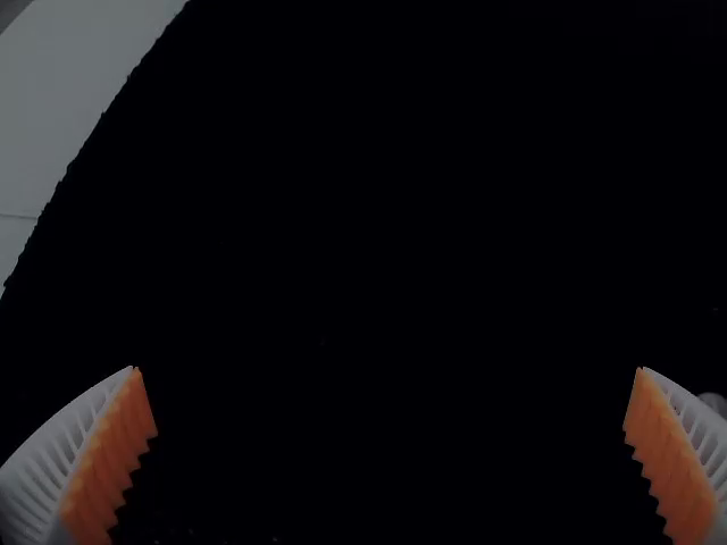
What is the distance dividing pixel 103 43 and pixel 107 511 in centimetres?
37.9

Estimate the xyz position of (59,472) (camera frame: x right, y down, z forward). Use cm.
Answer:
(-5.2, 2.9, 8.0)

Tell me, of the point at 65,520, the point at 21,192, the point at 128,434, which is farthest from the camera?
the point at 21,192

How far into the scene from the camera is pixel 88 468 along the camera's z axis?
84 millimetres

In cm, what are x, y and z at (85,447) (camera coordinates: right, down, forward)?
(-5.0, 2.6, 8.6)

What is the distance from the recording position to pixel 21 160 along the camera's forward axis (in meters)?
0.291

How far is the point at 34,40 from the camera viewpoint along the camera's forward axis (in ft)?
1.233

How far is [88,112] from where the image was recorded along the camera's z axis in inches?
12.38

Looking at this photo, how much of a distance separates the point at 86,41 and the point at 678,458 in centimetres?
43.7

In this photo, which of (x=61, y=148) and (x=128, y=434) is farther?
(x=61, y=148)

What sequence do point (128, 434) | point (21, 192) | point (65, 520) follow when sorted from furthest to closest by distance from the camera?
point (21, 192)
point (128, 434)
point (65, 520)

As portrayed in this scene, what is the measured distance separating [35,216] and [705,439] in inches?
11.86

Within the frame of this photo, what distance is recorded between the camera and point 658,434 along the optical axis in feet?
0.325

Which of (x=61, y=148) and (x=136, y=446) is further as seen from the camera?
(x=61, y=148)

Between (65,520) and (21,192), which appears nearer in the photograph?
(65,520)

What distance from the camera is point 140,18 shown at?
38.1cm

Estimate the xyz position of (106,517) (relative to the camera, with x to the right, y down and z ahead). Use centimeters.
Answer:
(-4.7, 3.8, 8.5)

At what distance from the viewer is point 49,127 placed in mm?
308

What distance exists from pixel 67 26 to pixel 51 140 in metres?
0.156

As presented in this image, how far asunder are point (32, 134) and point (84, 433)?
29.5 centimetres

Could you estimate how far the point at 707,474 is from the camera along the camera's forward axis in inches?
3.31

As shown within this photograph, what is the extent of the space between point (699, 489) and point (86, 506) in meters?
0.097

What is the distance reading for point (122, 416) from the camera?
9.8 centimetres
